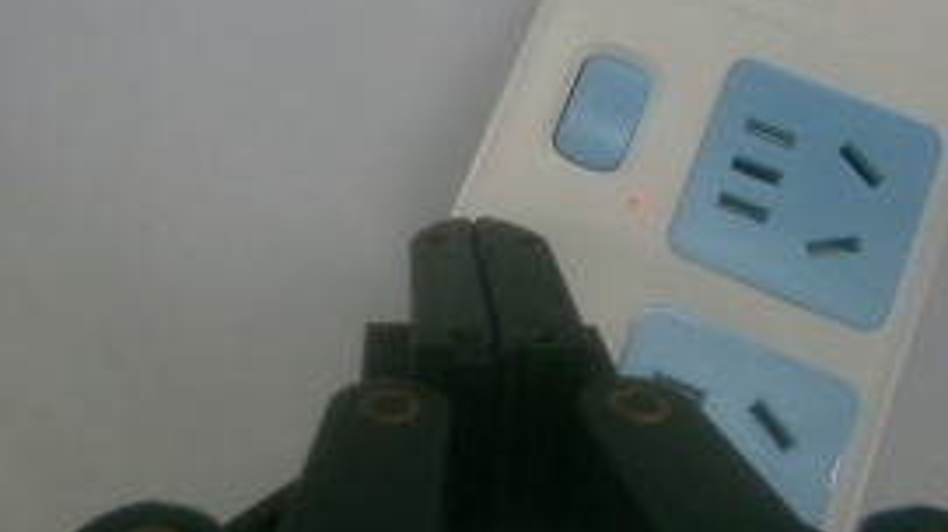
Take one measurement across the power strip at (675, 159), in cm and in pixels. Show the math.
Actual span ≈ 7.1 cm
Edge pixels: (500, 99), (940, 251)
Apparent span = √((940 − 500)² + (251 − 99)²) = 466 px
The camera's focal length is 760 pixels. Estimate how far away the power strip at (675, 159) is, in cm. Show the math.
Depth = focal length × actual span / apparent span = 760 × 7.1 / 466 = 11.6 cm
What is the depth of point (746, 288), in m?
0.114
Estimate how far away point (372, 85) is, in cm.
15.4
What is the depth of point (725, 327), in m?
0.114
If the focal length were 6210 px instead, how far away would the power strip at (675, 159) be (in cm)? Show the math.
Depth = focal length × actual span / apparent span = 6210 × 7.1 / 466 = 94.6 cm
